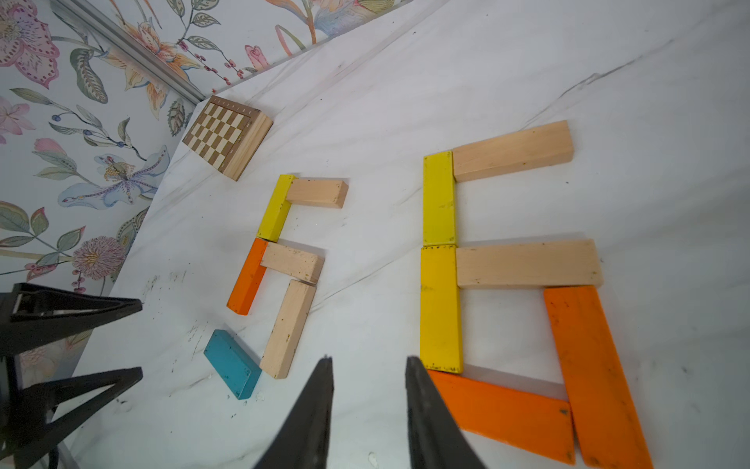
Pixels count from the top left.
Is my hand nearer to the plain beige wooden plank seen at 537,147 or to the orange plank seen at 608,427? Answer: the orange plank
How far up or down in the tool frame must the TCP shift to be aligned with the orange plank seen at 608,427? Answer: 6.8cm down
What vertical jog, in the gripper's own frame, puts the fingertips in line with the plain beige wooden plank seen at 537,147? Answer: 4.5cm up
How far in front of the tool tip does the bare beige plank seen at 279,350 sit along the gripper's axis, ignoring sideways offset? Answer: 12.5cm
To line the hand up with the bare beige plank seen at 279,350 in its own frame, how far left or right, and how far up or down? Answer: 9.1cm left / 14.1cm down
